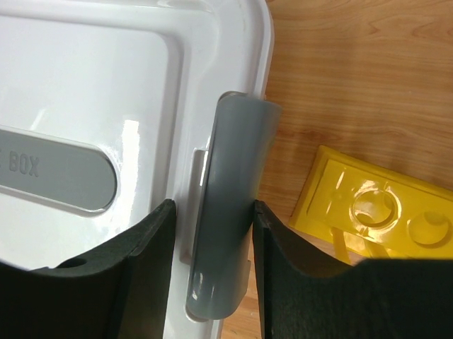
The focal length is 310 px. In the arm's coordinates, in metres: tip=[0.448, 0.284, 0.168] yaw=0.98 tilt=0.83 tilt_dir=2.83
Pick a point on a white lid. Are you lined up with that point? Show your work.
White lid: at (103, 74)
Spot straight below the gripper: (215, 207)
Error right in the image ≈ -0.051 m
Error up in the image ≈ 0.063 m
Image right, in the arm's axes = (cos(yaw), sin(yaw)) = (cos(0.98), sin(0.98)) = (0.557, 0.830)
Image up, in the arm's axes = (-sin(yaw), cos(yaw)) = (-0.830, 0.557)
Move = error right × image right + error up × image up = -0.051 × (0.557, 0.830) + 0.063 × (-0.830, 0.557) = (-0.081, -0.007) m
New position = tip + move = (0.448, 0.284) + (-0.081, -0.007) = (0.367, 0.277) m
Length of the move = √((-0.081)² + (-0.007)²) = 0.081 m
Lined up (within 0.02 m)? 0.081 ≥ 0.02, so no
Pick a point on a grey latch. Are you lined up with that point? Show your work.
Grey latch: at (248, 116)
Spot straight below the gripper: (215, 207)
Error right in the image ≈ 0.019 m
Error up in the image ≈ 0.042 m
Image right, in the arm's axes = (cos(yaw), sin(yaw)) = (cos(0.98), sin(0.98)) = (0.557, 0.830)
Image up, in the arm's axes = (-sin(yaw), cos(yaw)) = (-0.830, 0.557)
Move = error right × image right + error up × image up = 0.019 × (0.557, 0.830) + 0.042 × (-0.830, 0.557) = (-0.024, 0.039) m
New position = tip + move = (0.448, 0.284) + (-0.024, 0.039) = (0.424, 0.323) m
Length of the move = √((-0.024)² + 0.039²) = 0.046 m
Lined up (within 0.02 m)? 0.046 ≥ 0.02, so no
